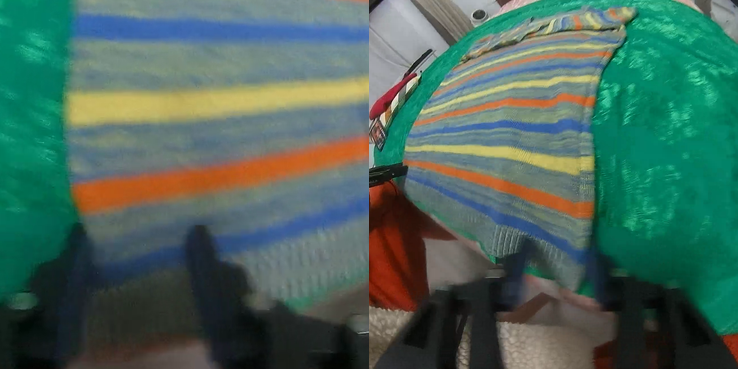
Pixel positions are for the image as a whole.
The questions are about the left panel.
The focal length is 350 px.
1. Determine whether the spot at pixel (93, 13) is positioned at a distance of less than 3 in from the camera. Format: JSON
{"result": false}
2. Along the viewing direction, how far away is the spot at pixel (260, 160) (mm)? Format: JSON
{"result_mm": 128}
